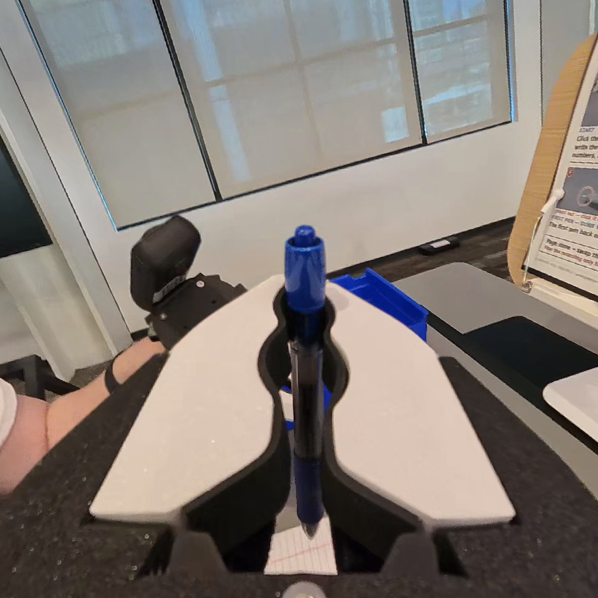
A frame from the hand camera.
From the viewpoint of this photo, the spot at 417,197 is 316 cm away.
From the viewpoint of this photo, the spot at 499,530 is 6 cm away.
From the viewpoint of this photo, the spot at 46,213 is 235 cm away.
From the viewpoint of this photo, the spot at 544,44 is 299 cm away.
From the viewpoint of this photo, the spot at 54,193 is 251 cm away.
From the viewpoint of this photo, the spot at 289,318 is 11 cm away.
